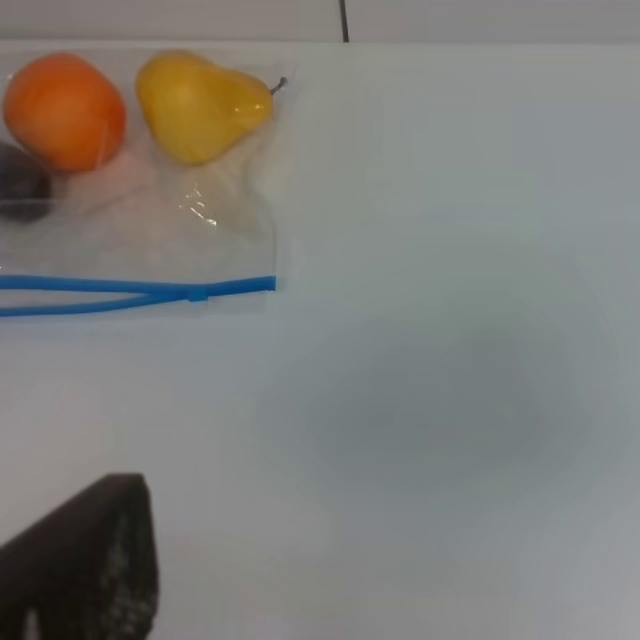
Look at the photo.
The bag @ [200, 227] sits 44.7 centimeters from the gripper's fingertips.
